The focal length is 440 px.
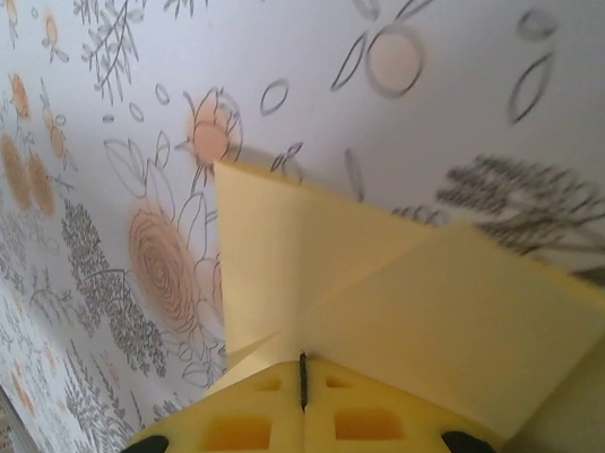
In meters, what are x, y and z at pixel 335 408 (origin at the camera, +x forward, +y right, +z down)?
(0.071, 0.005, 0.029)

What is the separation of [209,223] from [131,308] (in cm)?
7.3

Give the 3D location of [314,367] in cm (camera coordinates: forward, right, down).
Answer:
(8.6, 0.2, 2.7)

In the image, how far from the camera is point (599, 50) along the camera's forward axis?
45mm

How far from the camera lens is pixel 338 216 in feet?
0.248

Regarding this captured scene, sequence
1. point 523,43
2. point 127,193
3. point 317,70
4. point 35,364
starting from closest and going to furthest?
point 523,43
point 317,70
point 127,193
point 35,364

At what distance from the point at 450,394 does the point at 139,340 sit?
0.127m

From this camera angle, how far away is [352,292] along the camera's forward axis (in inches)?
3.09

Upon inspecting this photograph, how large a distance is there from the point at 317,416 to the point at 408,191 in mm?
37

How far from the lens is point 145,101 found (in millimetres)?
112

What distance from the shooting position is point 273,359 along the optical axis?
0.337ft

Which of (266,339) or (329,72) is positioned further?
(266,339)

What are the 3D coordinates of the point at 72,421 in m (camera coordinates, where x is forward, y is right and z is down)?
(0.295, -0.154, 0.131)

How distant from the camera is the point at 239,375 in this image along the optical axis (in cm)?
11.5

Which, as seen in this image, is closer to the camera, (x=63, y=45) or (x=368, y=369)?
(x=368, y=369)

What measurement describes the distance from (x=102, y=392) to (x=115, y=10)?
0.186 meters

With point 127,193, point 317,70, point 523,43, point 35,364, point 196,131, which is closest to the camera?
point 523,43

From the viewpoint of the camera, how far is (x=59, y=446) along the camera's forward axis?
1.202ft

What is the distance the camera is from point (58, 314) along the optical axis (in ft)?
0.793

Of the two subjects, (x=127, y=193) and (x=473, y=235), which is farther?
(x=127, y=193)

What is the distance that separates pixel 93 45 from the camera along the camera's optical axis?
125 mm

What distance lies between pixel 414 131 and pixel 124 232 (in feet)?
0.367

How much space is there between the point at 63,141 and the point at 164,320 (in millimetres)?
80
